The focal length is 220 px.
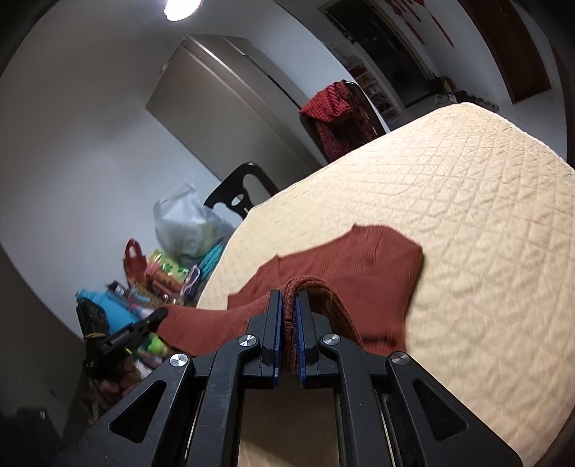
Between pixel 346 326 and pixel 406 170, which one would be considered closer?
pixel 346 326

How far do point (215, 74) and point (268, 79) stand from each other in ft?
1.35

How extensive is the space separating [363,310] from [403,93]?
3671mm

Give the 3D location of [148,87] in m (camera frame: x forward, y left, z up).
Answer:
(1.125, 1.043, 1.168)

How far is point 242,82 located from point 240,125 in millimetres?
259

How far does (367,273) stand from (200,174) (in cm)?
133.9

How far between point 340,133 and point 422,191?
81.3 centimetres

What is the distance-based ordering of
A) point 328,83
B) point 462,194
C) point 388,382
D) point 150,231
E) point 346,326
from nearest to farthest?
point 388,382
point 346,326
point 462,194
point 150,231
point 328,83

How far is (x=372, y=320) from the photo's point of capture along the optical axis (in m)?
0.20

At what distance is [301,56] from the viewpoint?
138.7 centimetres

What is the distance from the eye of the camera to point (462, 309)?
148mm

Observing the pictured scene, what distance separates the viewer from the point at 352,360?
0.07m

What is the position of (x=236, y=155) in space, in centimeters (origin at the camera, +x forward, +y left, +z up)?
(125.3, 30.2, 52.5)

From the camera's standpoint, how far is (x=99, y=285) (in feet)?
2.26

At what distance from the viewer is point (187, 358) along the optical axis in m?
0.06

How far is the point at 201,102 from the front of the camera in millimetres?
1031

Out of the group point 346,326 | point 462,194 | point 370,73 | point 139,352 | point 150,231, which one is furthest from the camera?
point 370,73

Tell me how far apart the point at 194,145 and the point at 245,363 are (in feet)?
4.87

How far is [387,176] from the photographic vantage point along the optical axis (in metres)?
0.38

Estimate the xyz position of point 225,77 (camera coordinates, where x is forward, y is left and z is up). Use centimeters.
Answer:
(89.6, 32.1, 86.2)

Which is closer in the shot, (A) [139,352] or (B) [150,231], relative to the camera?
(A) [139,352]

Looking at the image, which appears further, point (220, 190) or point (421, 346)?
point (220, 190)

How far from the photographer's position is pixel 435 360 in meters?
0.14
